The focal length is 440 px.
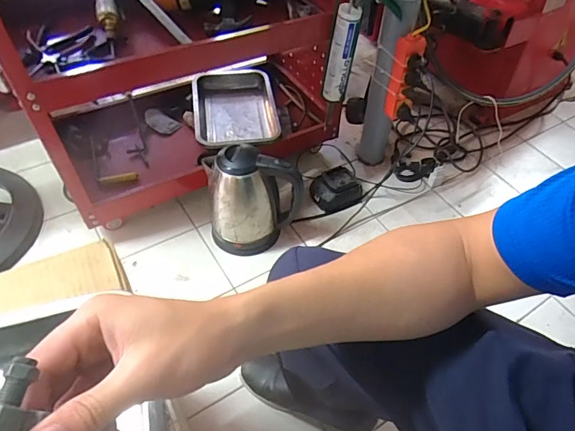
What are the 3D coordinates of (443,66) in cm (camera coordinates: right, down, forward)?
(40.2, -38.1, 111.3)

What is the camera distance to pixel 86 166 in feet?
3.447

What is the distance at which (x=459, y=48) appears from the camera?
1082 millimetres

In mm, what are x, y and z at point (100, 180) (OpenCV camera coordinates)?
(-427, -79, 1050)

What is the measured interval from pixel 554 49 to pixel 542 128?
0.224 metres

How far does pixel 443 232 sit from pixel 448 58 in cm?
86.6

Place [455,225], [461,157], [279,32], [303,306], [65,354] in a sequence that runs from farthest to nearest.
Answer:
1. [461,157]
2. [279,32]
3. [455,225]
4. [303,306]
5. [65,354]

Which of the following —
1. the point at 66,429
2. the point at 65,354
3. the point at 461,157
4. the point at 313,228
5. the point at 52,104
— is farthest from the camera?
the point at 461,157

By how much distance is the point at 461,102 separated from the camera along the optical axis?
134.3 centimetres

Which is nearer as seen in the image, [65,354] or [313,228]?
[65,354]

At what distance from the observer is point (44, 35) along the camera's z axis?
88.9 cm

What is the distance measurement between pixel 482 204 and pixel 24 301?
1.010m

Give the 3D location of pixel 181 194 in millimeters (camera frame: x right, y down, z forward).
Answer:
(-249, -48, 1074)

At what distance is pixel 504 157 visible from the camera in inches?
47.10

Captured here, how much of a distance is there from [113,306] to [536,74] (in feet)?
4.426

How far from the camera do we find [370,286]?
328 millimetres

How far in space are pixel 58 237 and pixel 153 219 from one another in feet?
0.686

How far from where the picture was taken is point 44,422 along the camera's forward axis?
0.209m

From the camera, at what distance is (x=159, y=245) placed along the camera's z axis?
40.25 inches

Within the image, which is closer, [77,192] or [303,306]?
[303,306]

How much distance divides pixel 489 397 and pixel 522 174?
0.950 meters

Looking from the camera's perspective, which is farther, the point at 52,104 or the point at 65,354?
the point at 52,104

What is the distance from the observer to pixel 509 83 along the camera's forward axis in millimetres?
1199
